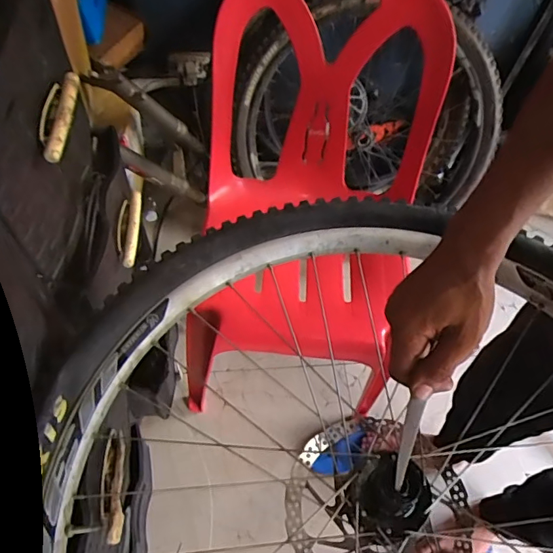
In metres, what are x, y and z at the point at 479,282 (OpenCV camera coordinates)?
(0.159, 0.004, 0.366)

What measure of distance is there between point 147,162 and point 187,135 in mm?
246

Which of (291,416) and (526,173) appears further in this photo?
(291,416)

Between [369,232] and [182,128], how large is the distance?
664 mm

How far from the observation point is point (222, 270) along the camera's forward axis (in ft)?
1.774

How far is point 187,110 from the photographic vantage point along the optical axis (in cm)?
133.0

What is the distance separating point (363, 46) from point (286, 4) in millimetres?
145

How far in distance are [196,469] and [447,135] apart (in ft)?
3.407

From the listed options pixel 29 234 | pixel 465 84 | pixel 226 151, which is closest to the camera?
pixel 29 234

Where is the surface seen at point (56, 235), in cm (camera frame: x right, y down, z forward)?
(-26.0, -4.8, 55.2)

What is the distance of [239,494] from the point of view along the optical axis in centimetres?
106.9

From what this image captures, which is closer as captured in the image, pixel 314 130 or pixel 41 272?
pixel 41 272

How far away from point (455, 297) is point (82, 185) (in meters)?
0.504

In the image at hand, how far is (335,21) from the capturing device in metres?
1.074

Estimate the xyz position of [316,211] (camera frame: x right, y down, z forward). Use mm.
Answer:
(48, -79, 571)

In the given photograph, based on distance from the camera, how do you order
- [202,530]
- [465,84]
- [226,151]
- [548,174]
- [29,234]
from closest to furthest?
[548,174] < [29,234] < [226,151] < [202,530] < [465,84]

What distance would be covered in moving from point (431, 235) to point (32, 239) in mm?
450

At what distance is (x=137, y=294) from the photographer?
0.511 meters

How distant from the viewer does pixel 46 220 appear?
53.0cm

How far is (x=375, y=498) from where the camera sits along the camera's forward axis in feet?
1.268

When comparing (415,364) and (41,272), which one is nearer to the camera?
(415,364)

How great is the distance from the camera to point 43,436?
0.417m

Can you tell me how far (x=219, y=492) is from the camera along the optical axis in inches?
41.58
